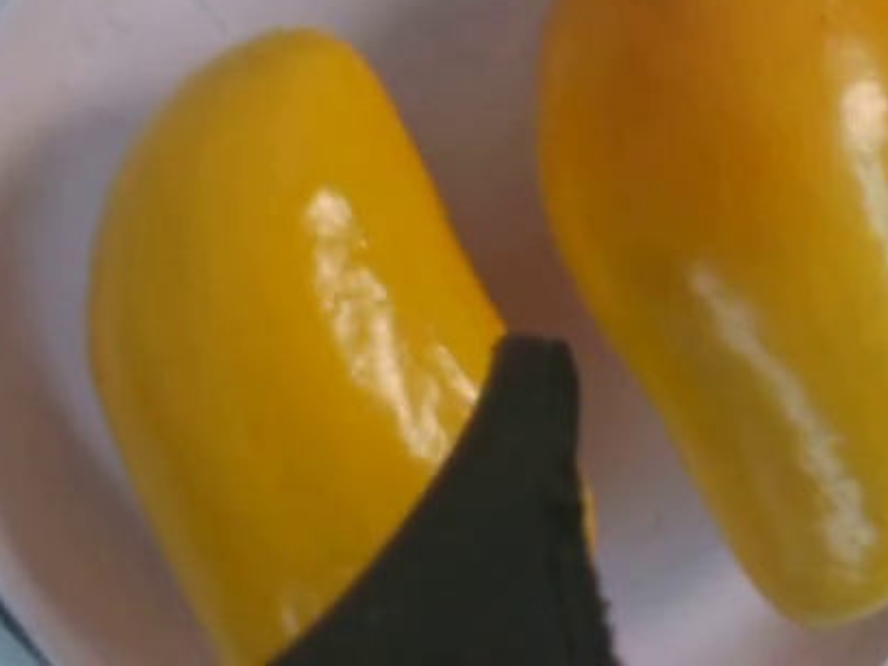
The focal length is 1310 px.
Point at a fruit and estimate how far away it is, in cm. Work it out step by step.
Location: (296, 328)
Edges: (111, 423), (461, 253)
Size in the image = sqrt((461 - 111)^2 + (423 - 253)^2) = 389 px
Physical size: about 5.9 cm
Depth = focal length * physical size / size in the image = 1310 * 5.9 / 389 = 19.9 cm
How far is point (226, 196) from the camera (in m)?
0.187
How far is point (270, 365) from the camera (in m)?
0.185
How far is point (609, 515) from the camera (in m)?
0.259
